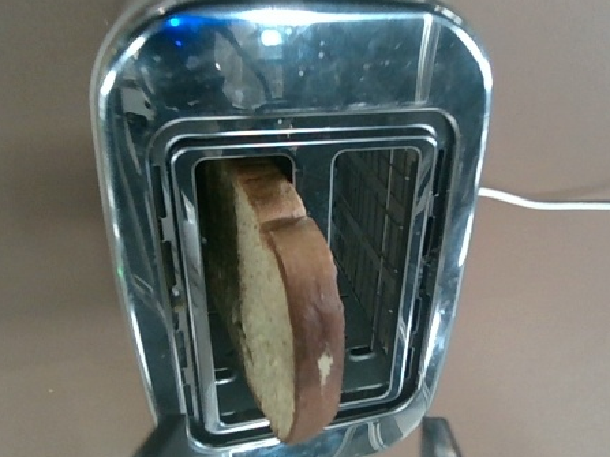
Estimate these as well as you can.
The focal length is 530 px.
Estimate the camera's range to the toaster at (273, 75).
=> The depth is 18.2cm.
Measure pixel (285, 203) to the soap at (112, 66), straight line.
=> I don't see any soap in this image.
